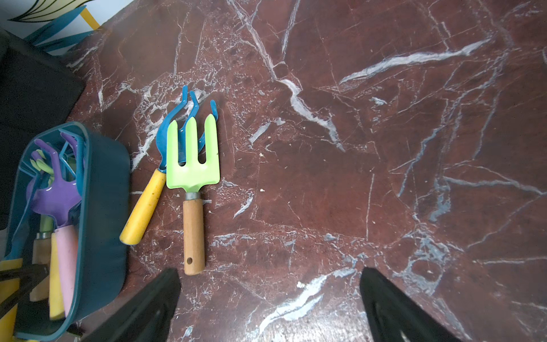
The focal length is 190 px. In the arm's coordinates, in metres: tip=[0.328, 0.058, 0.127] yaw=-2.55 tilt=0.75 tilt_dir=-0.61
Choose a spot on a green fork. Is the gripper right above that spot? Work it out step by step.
Green fork: pixel (192, 165)
Spot straight below the gripper: (305, 245)
Gap right in the picture ~ -0.141 m
Gap up in the picture ~ 0.085 m
Picture right, in the arm's axes = (cos(yaw), sin(yaw)) = (cos(-2.55), sin(-2.55)) = (-0.830, -0.558)
Picture up, in the arm's axes = (-sin(yaw), cos(yaw)) = (0.558, -0.830)
Move = gap right * picture right + gap up * picture up = -0.141 * (-0.830, -0.558) + 0.085 * (0.558, -0.830) = (0.164, 0.008) m
Goal = tip + move = (0.328, 0.058) + (0.164, 0.008) = (0.492, 0.066) m
Length of the move = sqrt(0.164**2 + 0.008**2) = 0.164 m
Lined up (within 0.02 m)? 0.164 >= 0.02, so no
